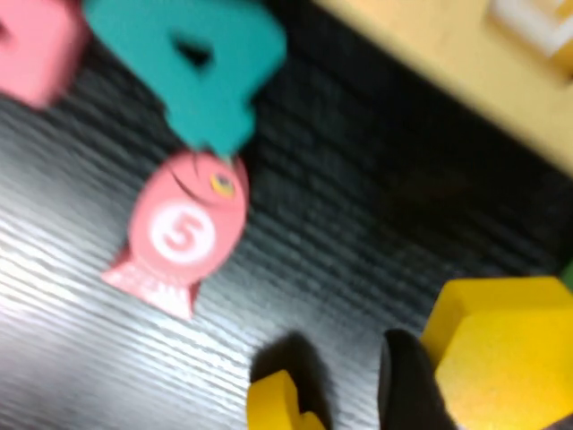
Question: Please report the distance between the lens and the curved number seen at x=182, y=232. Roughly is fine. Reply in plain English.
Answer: 5 inches or so.

